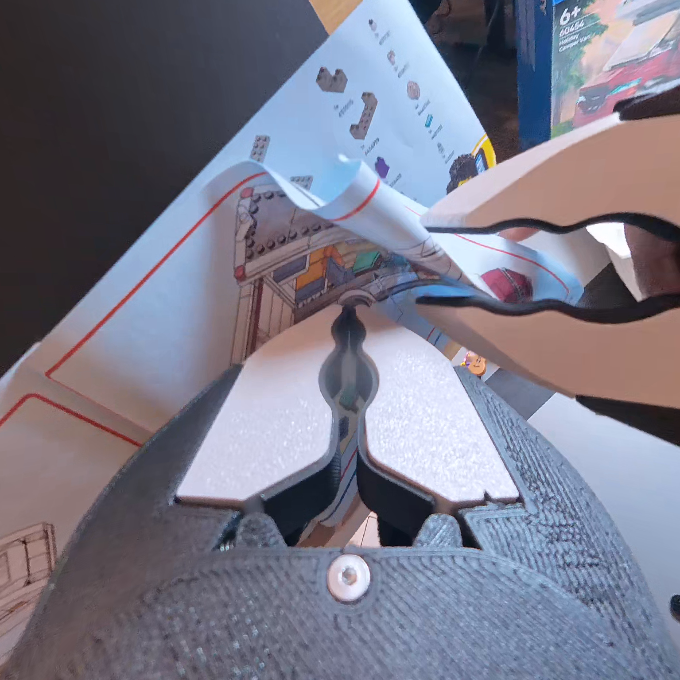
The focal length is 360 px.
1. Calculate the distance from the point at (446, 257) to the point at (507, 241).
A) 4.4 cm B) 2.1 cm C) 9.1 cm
A) 4.4 cm
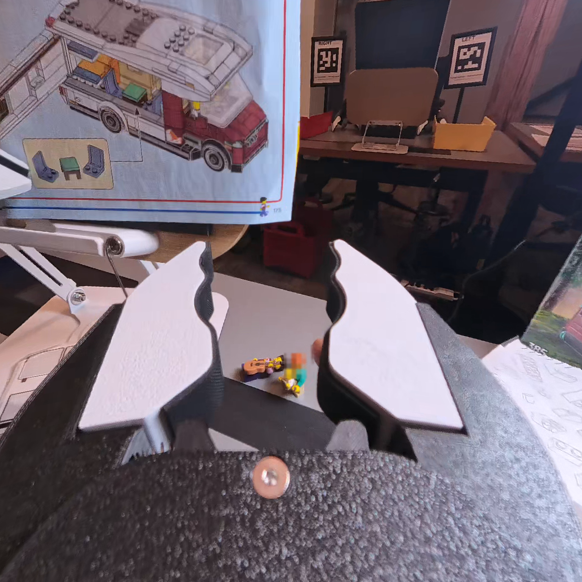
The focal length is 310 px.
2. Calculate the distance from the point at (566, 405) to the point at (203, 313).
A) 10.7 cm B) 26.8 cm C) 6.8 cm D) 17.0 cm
B) 26.8 cm
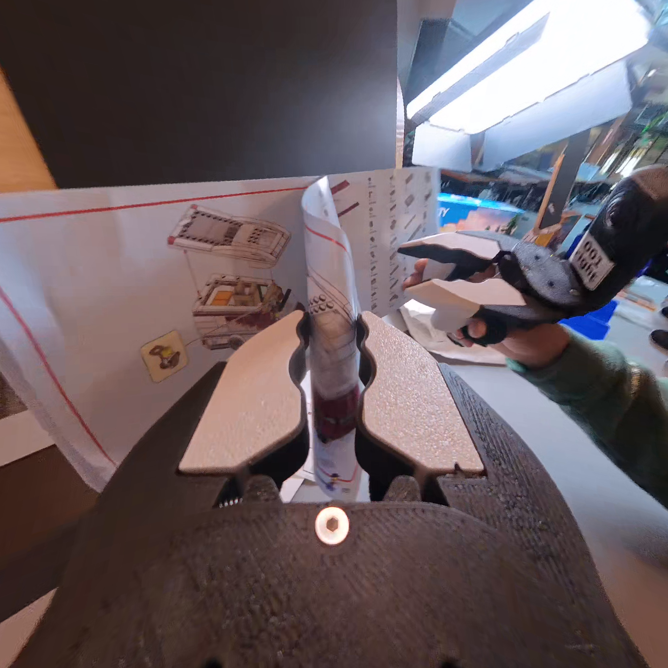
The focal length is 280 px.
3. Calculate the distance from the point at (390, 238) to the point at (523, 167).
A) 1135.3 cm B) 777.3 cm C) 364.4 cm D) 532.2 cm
D) 532.2 cm
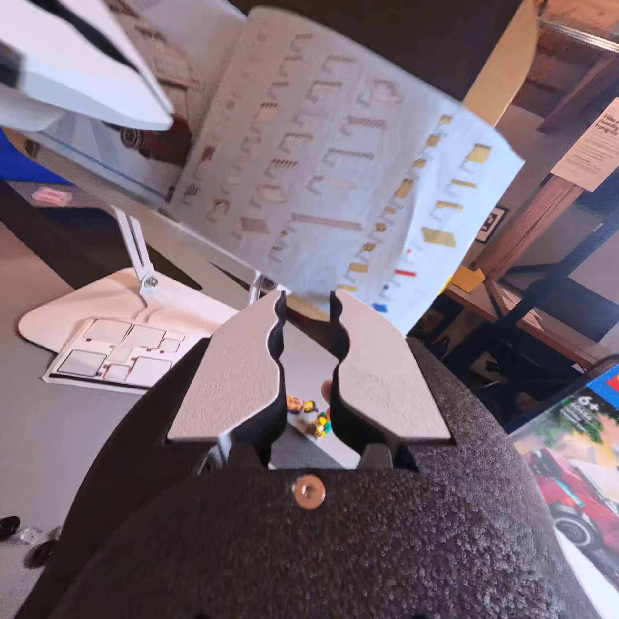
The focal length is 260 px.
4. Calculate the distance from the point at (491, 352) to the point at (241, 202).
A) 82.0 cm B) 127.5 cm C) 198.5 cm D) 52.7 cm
C) 198.5 cm
